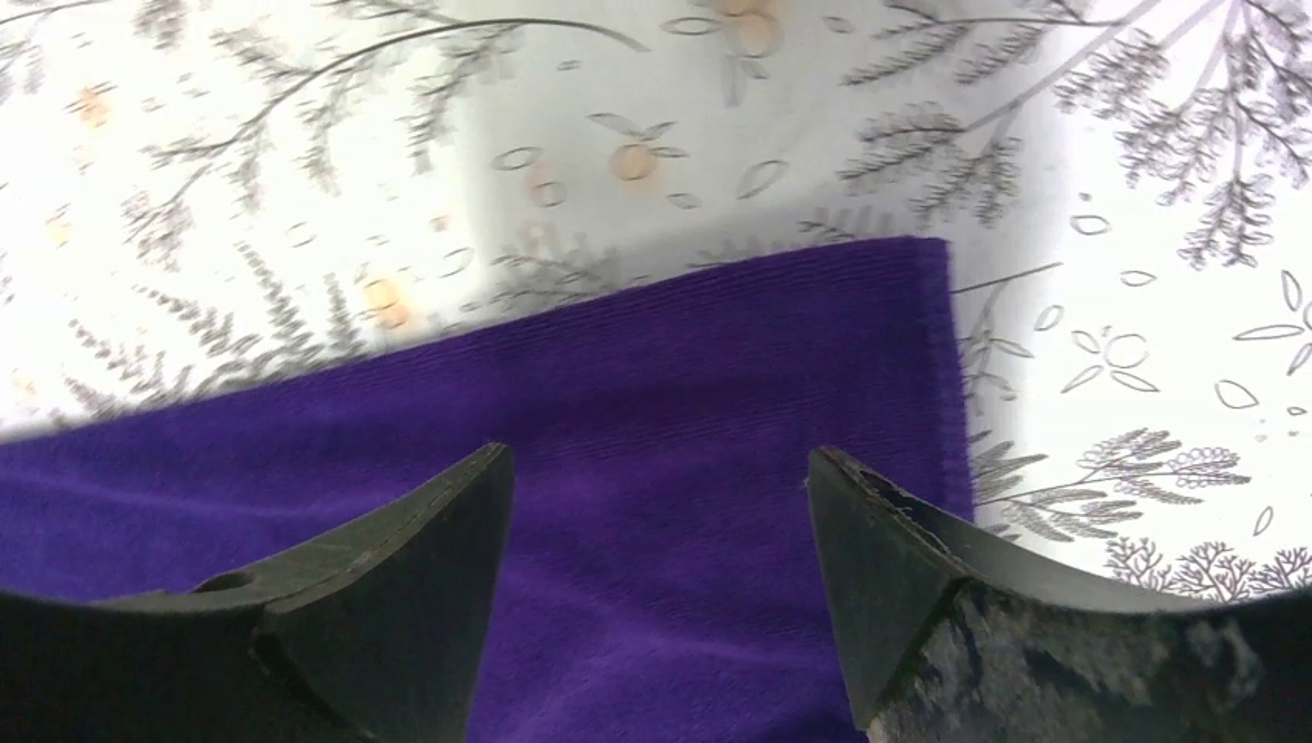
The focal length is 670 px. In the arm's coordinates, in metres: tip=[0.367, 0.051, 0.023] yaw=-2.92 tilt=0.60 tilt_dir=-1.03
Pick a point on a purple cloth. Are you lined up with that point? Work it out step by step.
Purple cloth: at (662, 393)
Where the gripper would land if lowered vertically: (677, 421)
Offset right in the picture ≈ -0.004 m
Offset up in the picture ≈ 0.007 m
Picture right, in the arm's axes = (cos(yaw), sin(yaw)) = (cos(-2.92), sin(-2.92)) = (-0.976, -0.220)
Picture up, in the arm's axes = (-sin(yaw), cos(yaw)) = (0.220, -0.976)
Move = offset right * picture right + offset up * picture up = -0.004 * (-0.976, -0.220) + 0.007 * (0.220, -0.976) = (0.005, -0.006) m
New position = tip + move = (0.367, 0.051) + (0.005, -0.006) = (0.372, 0.045) m
Distance to move = sqrt(0.005^2 + (-0.006)^2) = 0.008 m
Lined up (within 0.02 m)? 0.008 < 0.02, so yes
